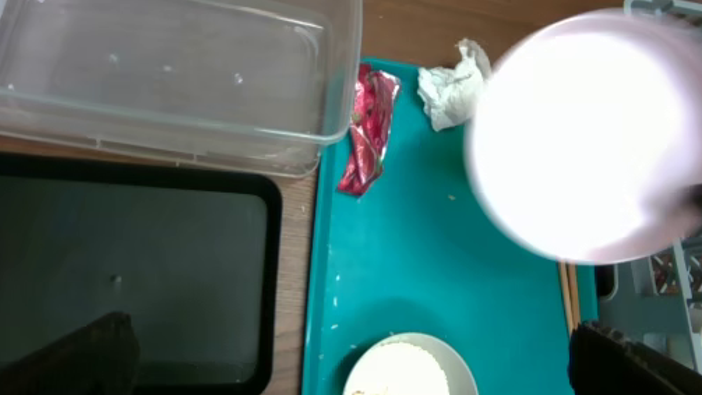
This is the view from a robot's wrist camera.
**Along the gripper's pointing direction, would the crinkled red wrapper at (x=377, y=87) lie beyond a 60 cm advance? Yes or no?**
No.

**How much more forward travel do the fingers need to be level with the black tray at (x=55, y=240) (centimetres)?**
Along the gripper's pointing direction, the black tray at (x=55, y=240) lies ahead of the fingertips by 24.5 cm.

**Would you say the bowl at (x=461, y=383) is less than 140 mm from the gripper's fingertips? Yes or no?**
No.

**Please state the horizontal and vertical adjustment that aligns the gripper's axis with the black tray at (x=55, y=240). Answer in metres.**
In the tool frame, pointing the fingers straight at the black tray at (x=55, y=240) calls for a shift of 0.253 m left and 0.143 m down.

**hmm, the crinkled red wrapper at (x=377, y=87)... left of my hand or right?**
For alignment with the crinkled red wrapper at (x=377, y=87), the direction of travel is right.

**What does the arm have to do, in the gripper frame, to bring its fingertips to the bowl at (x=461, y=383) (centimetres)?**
The fingertips will meet the bowl at (x=461, y=383) after a gripper-frame move of 9.4 cm right, 26.7 cm down and 20.8 cm forward.

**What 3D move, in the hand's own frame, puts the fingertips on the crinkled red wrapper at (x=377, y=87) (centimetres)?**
The TCP reaches the crinkled red wrapper at (x=377, y=87) after a tool-frame translation of 2.2 cm right, 5.0 cm down and 38.8 cm forward.

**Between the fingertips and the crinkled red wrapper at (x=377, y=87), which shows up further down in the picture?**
The fingertips are further down in the picture.

